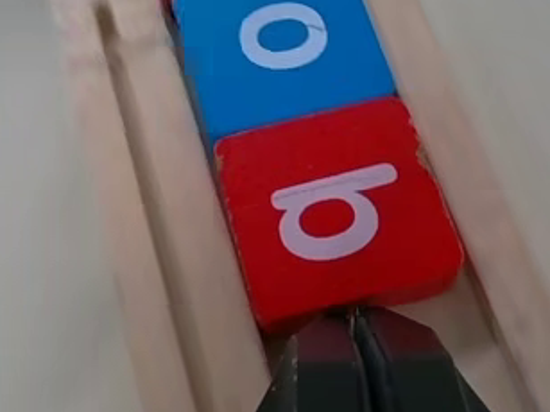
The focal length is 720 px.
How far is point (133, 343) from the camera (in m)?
0.104
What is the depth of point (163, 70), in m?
0.123
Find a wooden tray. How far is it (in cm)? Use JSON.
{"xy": [194, 339], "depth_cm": 10.3}
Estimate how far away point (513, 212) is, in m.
0.117
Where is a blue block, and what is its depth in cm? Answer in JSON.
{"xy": [310, 60], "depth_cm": 11.4}
